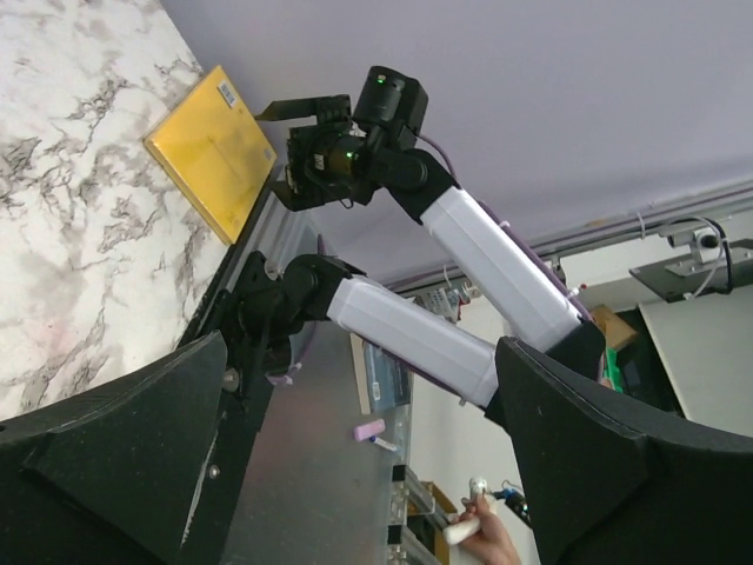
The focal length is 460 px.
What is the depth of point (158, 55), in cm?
53.8
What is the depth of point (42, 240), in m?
0.359
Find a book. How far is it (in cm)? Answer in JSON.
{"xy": [210, 144], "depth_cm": 57.2}
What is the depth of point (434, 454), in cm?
263.9
